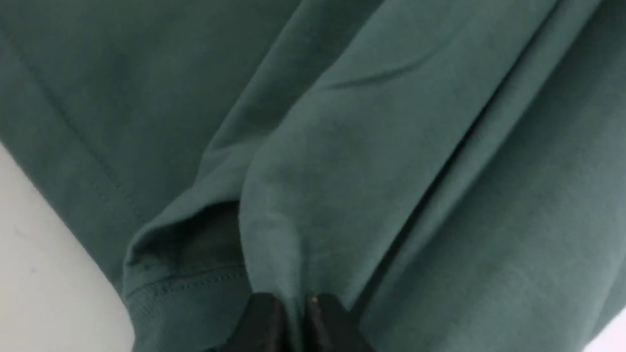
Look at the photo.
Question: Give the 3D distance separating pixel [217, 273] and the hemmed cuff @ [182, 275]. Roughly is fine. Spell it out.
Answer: one centimetre

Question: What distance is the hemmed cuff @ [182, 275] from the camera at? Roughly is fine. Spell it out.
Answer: seventeen centimetres

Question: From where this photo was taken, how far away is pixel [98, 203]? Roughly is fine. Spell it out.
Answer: nineteen centimetres

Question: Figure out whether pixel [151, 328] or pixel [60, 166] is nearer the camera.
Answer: pixel [151, 328]

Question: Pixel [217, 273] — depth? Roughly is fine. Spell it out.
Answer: seventeen centimetres

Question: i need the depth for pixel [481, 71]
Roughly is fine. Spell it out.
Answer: nineteen centimetres

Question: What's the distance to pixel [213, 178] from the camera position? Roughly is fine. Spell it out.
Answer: seventeen centimetres

